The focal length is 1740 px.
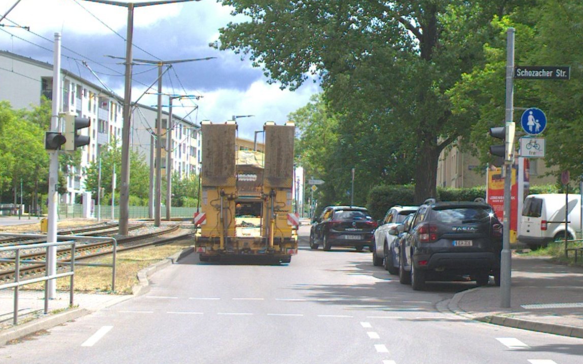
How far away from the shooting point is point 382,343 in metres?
19.3

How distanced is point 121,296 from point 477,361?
11.5m

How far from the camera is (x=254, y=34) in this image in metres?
65.1

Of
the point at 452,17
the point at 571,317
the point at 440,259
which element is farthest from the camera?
the point at 452,17

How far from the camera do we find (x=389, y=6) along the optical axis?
64831 millimetres

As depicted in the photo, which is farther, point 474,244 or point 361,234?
point 361,234

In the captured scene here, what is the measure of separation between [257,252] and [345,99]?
2277cm

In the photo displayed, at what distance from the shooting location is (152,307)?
2584cm

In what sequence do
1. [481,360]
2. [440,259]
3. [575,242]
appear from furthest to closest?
[575,242] > [440,259] > [481,360]

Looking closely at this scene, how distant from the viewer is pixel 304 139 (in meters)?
42.4

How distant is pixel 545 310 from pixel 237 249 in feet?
58.3

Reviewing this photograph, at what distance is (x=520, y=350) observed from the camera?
18897 mm

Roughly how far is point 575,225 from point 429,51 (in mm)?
12468

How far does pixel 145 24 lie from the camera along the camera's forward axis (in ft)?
238

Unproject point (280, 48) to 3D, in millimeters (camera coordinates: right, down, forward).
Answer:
(-430, -4905, 64472)

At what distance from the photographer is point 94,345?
18.4m

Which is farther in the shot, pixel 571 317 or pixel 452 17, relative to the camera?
pixel 452 17

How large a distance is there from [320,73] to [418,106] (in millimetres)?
4201

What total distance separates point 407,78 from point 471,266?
31.7 metres

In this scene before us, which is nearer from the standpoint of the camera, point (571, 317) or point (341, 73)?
point (571, 317)

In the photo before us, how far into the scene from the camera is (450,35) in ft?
226

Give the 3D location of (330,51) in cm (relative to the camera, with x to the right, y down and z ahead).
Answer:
(144, -474, 6363)

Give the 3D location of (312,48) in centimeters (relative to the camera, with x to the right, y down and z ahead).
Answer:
(74, -475, 6240)
